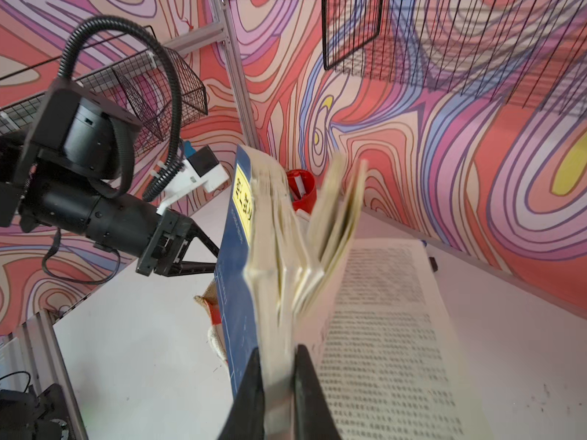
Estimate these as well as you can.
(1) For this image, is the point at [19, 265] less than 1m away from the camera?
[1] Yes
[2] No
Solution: 1
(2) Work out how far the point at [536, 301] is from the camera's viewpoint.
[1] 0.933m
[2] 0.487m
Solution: 2
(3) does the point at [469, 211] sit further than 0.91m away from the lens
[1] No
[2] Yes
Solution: 1
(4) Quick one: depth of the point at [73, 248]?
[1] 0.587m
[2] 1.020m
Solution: 1
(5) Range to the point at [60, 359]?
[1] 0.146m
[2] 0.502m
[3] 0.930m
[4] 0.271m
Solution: 2
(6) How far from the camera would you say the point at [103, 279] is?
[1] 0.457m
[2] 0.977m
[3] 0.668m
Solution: 3
